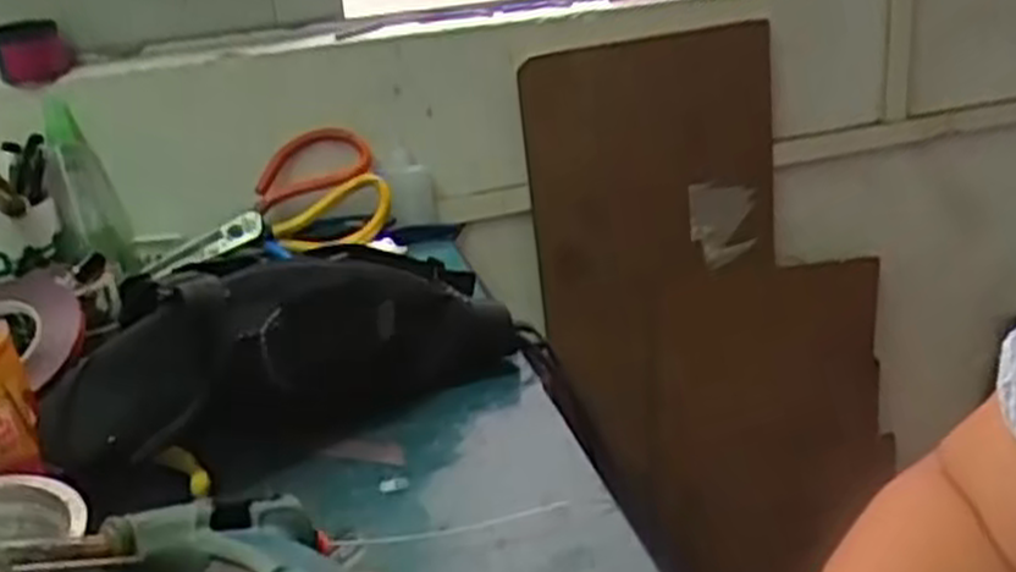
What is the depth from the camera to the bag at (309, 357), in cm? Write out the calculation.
Opposite edges: (41, 441), (505, 307)
Real size across the line of sight ≈ 29.1 cm
Size in pixels = √((505 − 41)² + (441 − 307)²) = 483 px
Focal length ≈ 980 px
Depth = focal length × real size / size in pixels = 980 × 29.1 / 483 = 59.0 cm
